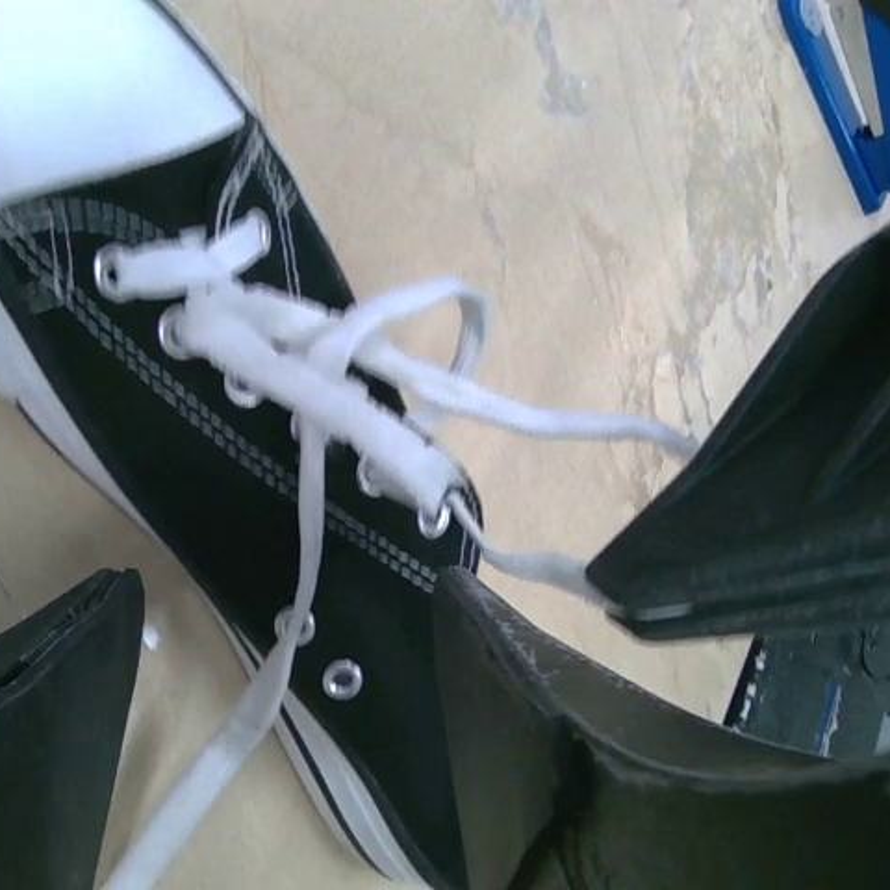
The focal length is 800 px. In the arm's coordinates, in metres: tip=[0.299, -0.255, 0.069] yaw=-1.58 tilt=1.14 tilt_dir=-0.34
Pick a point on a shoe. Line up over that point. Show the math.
Shoe: at (86, 353)
Going straight down, the gripper lands at: (210, 591)
Offset right in the picture ≈ -0.033 m
Offset up in the picture ≈ 0.045 m
Picture right, in the arm's axes = (cos(yaw), sin(yaw)) = (cos(-1.58), sin(-1.58)) = (-0.009, -1.000)
Picture up, in the arm's axes = (-sin(yaw), cos(yaw)) = (1.000, -0.009)
Move = offset right × picture right + offset up × picture up = -0.033 × (-0.009, -1.000) + 0.045 × (1.000, -0.009) = (0.045, 0.033) m
Goal = tip + move = (0.299, -0.255) + (0.045, 0.033) = (0.344, -0.222) m
Distance to move = √(0.045² + 0.033²) = 0.056 m
Lined up before the move (within 0.02 m)? 0.056 ≥ 0.02, so no
